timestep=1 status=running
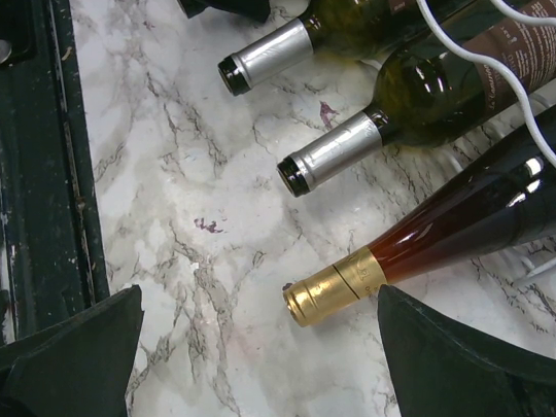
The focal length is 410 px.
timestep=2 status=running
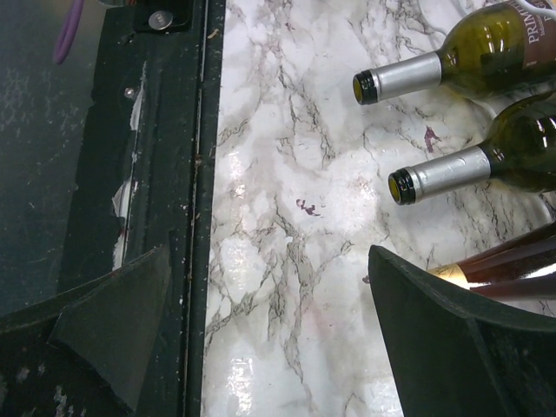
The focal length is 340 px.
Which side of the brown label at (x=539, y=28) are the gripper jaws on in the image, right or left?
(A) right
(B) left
(B) left

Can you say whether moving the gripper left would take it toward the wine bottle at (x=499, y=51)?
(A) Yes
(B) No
(B) No

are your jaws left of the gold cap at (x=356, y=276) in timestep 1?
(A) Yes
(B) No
(A) Yes

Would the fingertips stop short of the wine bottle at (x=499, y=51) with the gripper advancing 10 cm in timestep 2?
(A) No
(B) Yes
(B) Yes

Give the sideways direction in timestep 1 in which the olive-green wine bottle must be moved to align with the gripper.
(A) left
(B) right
(A) left

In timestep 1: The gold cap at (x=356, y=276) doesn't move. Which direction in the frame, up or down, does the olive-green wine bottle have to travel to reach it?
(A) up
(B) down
(B) down

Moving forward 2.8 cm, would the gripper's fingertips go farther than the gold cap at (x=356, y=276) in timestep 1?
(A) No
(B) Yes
(A) No

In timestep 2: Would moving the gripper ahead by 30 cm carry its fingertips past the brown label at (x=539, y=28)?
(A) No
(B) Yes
(B) Yes

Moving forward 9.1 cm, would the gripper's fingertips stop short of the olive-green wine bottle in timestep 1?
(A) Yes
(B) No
(A) Yes

